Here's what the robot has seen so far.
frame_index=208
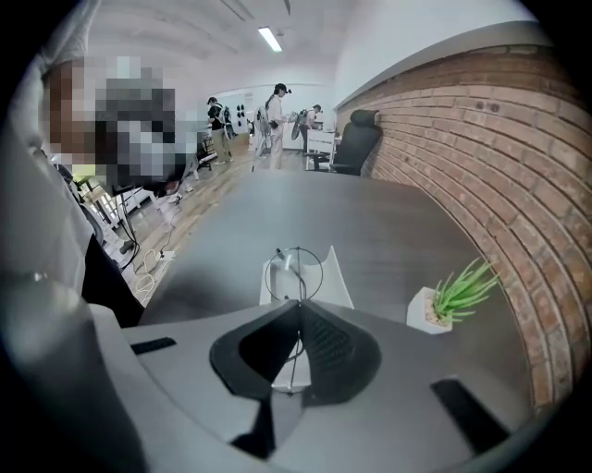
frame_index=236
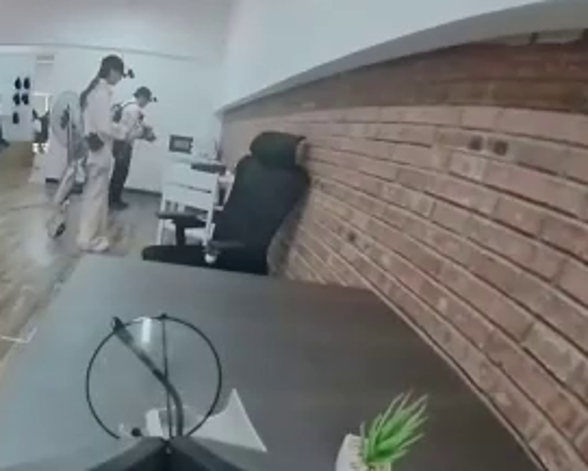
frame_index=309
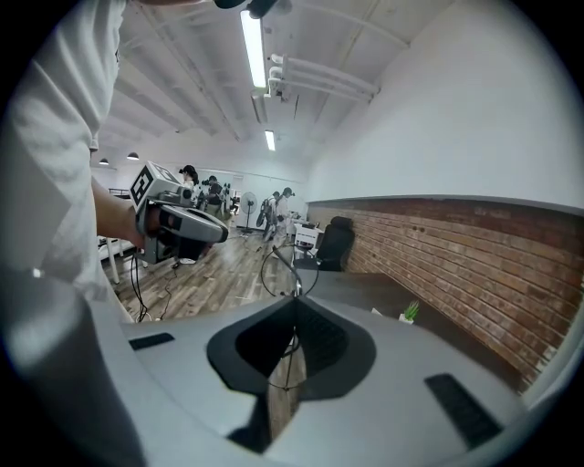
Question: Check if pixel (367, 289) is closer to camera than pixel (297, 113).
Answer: Yes.

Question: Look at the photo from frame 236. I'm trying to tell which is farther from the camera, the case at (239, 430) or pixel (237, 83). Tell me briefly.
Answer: Pixel (237, 83) is the farther one.

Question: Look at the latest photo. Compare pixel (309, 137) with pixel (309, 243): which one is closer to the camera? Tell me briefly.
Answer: That's pixel (309, 243).

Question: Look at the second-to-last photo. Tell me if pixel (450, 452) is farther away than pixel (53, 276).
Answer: No.

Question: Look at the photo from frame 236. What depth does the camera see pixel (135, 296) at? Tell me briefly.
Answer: About 0.574 m from the camera.

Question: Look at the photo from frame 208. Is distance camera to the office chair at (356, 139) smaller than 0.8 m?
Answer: No.

